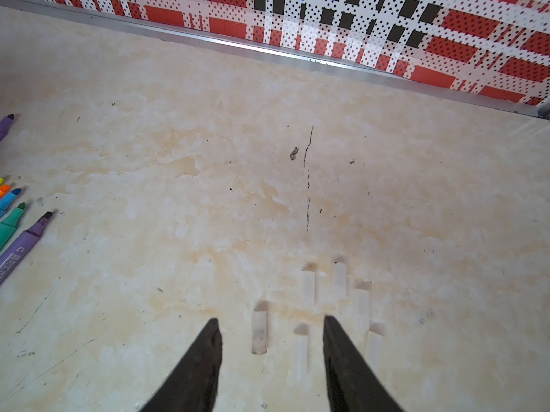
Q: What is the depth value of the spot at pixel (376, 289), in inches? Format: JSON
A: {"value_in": 10.5}
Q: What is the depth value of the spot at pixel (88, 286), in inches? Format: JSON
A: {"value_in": 9.8}
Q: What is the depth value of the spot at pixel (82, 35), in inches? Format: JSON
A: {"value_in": 14.4}
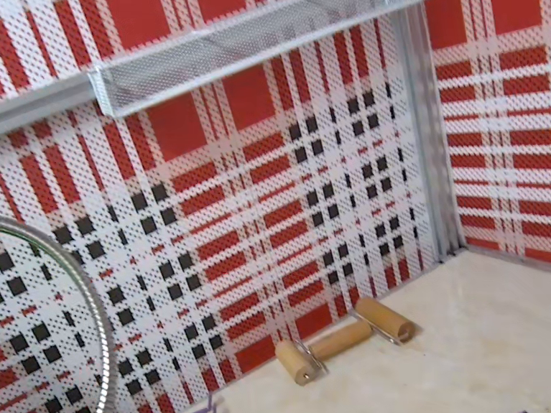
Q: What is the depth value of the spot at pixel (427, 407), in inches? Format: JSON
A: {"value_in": 20.5}
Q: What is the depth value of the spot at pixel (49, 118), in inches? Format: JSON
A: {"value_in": 23.6}
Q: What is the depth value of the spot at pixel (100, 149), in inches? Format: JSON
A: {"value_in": 24.8}
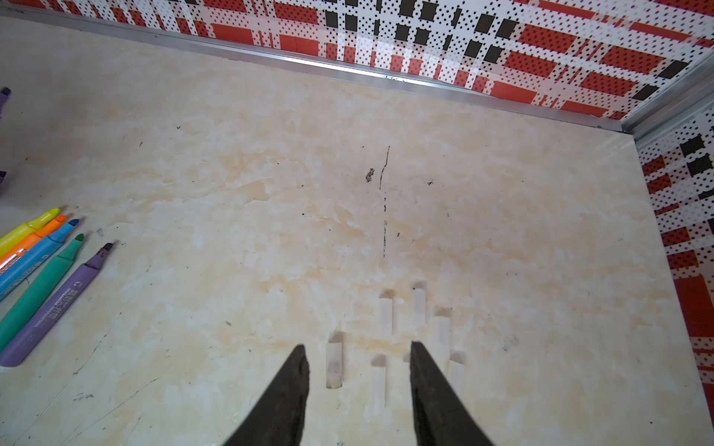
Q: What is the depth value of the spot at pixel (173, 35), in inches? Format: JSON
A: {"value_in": 16.8}
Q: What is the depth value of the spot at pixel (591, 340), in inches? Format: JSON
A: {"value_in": 10.7}
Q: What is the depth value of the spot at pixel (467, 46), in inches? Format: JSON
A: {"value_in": 14.8}
